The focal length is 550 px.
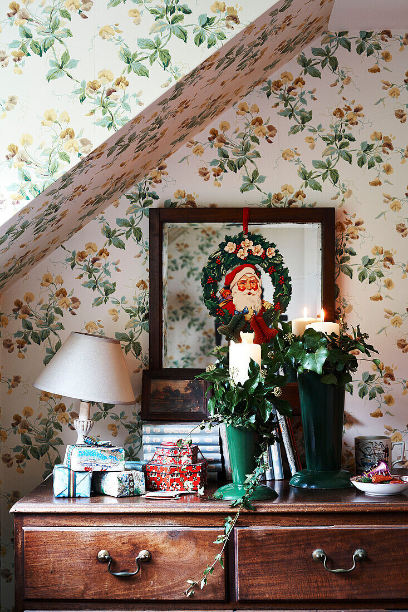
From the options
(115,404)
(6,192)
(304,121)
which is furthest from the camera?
(304,121)

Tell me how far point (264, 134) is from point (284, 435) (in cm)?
109

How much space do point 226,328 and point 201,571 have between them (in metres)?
0.81

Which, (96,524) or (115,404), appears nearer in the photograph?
(96,524)

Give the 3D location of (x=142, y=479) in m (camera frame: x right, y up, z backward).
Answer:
(-0.18, -0.50, -1.57)

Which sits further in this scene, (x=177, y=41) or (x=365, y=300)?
(x=365, y=300)

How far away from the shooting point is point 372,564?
4.73 ft

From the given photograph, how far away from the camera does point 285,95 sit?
203cm

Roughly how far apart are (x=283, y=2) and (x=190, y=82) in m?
0.32

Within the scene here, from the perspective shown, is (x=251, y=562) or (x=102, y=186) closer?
(x=251, y=562)

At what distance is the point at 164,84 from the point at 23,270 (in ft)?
2.87

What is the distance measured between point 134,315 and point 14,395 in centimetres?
52

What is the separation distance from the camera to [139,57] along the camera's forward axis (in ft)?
4.53

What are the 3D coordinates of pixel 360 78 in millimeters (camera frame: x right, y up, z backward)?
(584, 848, -2037)

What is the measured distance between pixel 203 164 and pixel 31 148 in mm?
815

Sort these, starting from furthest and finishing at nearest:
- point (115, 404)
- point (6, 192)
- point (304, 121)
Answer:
point (304, 121), point (115, 404), point (6, 192)

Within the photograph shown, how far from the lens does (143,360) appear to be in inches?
78.3

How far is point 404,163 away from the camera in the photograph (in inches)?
79.5

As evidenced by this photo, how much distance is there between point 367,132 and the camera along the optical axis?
6.66 feet

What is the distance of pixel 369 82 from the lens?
80.1 inches

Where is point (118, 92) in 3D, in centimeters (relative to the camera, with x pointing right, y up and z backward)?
(-21, 54, -138)

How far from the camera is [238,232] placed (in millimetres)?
1991

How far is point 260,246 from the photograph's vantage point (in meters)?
1.99
